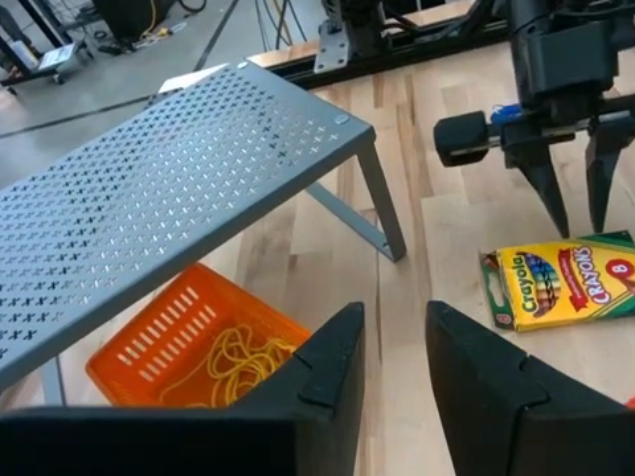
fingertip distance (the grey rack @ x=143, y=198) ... 227 millimeters
